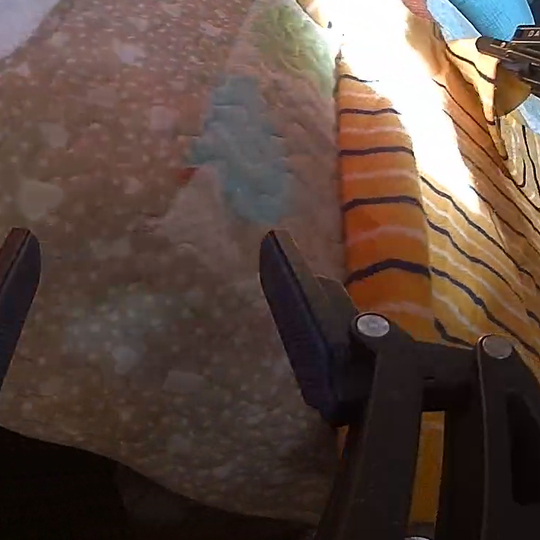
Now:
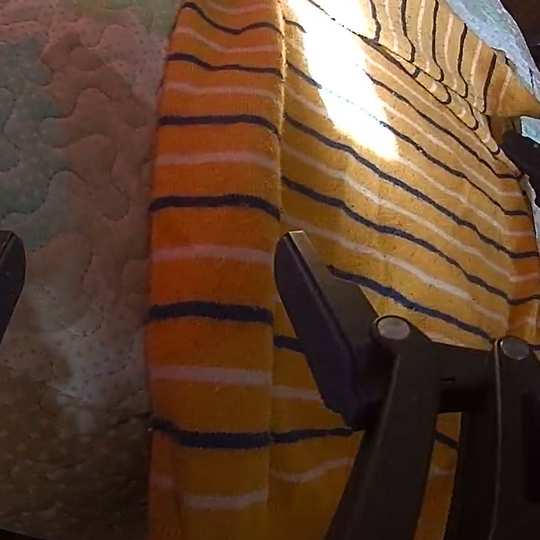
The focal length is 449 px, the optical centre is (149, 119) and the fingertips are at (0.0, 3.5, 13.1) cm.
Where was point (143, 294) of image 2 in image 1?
[340, 267]
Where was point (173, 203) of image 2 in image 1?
[359, 203]
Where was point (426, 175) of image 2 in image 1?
[498, 228]
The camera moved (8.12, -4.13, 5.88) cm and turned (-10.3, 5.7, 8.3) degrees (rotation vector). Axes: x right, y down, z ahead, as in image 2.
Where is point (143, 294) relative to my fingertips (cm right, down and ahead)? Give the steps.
In image 1: (340, 267)
Lens distortion: too large to triangulate
Depth ≈ 15.4 cm
Right of the camera ≈ -0.2 cm
Down from the camera ≈ 6.4 cm
Offset = (right, down, depth) - fingertips = (-0.2, 6.4, 15.4) - (0.0, 3.5, 13.1) = (-0.2, 2.9, 2.3) cm
Between the fingers? no
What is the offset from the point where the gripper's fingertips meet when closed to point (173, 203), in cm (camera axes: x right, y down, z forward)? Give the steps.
In image 1: (359, 203)
Lens distortion: too large to triangulate
Depth ≈ 16.3 cm
Right of the camera = (x - centre x) * depth / focal length = (173 - 149) * 16.3 / 449 = 0.9 cm
Down from the camera = (y - centre y) * depth / focal length = (203 - 119) * 16.3 / 449 = 3.0 cm
Offset = (right, down, depth) - fingertips = (0.9, 3.0, 16.3) - (0.0, 3.5, 13.1) = (0.9, -0.5, 3.2) cm
Between the fingers? no
